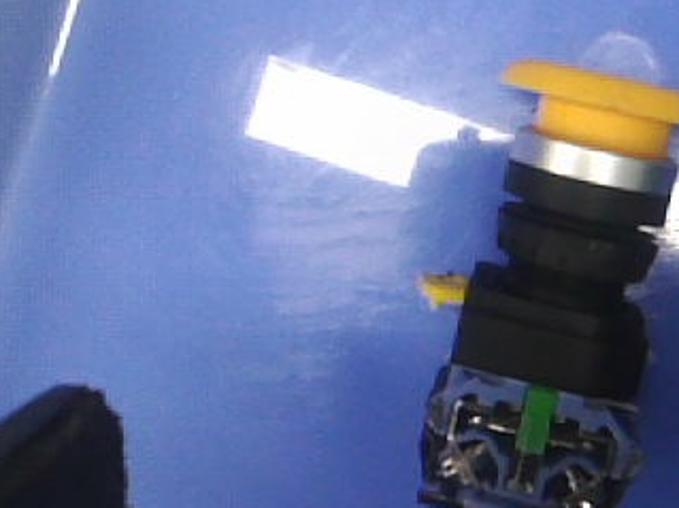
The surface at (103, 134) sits 20.2 cm from the camera.
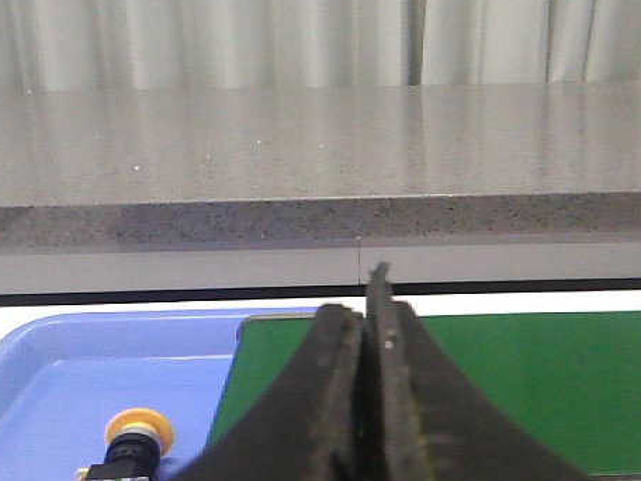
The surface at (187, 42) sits 116.3 cm from the camera.
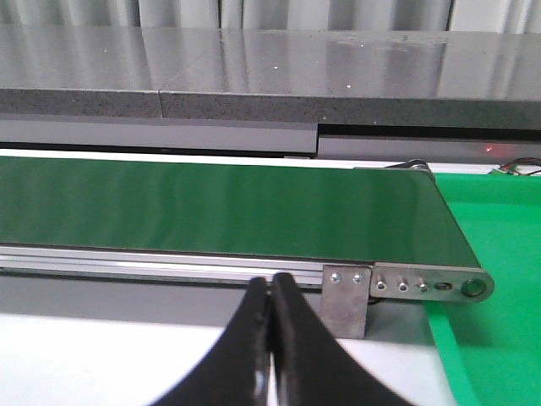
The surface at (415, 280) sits 28.0 cm from the camera.
